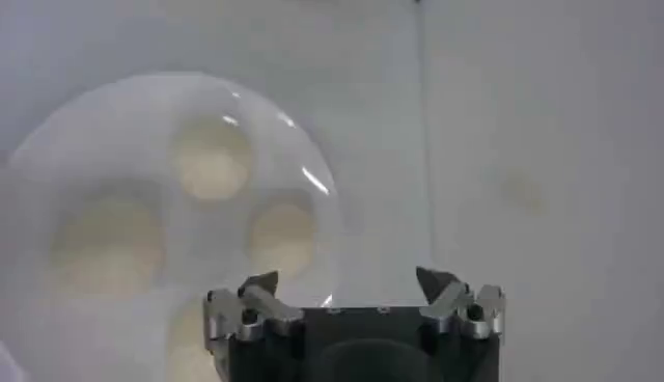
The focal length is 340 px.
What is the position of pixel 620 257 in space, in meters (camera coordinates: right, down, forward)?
(0.301, 0.065, 0.351)

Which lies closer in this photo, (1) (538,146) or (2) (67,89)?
(2) (67,89)

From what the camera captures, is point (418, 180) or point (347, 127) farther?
point (418, 180)

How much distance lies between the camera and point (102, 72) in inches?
11.82

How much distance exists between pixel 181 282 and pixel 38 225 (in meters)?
0.117

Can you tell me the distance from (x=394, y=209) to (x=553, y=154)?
0.211 metres

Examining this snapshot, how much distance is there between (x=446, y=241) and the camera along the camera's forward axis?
0.523 m

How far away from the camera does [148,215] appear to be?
1.003ft

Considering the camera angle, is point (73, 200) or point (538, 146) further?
point (538, 146)

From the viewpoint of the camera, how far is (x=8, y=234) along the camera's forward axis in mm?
244

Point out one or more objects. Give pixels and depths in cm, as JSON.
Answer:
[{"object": "baozi", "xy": [213, 161], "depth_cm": 34.5}]

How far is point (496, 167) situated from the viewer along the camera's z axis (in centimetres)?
46.8

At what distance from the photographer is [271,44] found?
407mm

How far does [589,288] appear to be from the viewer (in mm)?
370

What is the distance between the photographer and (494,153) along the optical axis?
1.544 feet

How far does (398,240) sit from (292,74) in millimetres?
270

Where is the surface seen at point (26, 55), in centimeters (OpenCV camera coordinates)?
(-25.0, -11.4, 27.1)

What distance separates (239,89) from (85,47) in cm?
13.5
